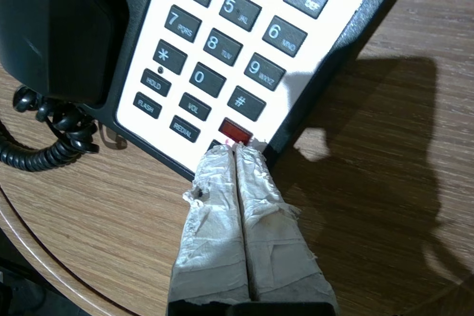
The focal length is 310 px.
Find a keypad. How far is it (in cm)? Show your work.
Pixel: (223, 47)
Endpoints: (207, 38), (237, 55)
Apparent size = sqrt((237 - 207)^2 + (55 - 38)^2) = 34 px
Real size ≈ 1.3 cm
Distance = focal length * real size / apparent size = 310 * 1.3 / 34 = 11.9 cm
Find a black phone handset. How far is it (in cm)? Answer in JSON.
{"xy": [42, 58], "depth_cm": 11.9}
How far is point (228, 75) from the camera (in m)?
0.12
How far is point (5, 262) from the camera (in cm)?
50.4
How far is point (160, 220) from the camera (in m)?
0.20
